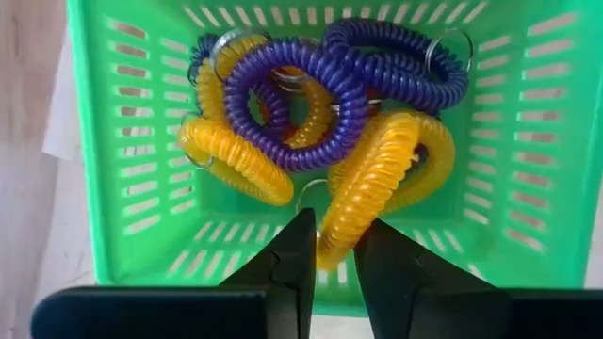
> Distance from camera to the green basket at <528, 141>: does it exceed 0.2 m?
Nope
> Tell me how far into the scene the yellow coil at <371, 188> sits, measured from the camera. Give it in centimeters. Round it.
9 cm
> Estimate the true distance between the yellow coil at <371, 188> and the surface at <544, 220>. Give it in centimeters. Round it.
6 cm
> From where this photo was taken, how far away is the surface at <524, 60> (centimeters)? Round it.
11 cm
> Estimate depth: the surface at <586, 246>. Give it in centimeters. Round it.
9 cm
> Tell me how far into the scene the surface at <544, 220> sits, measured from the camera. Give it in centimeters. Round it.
9 cm
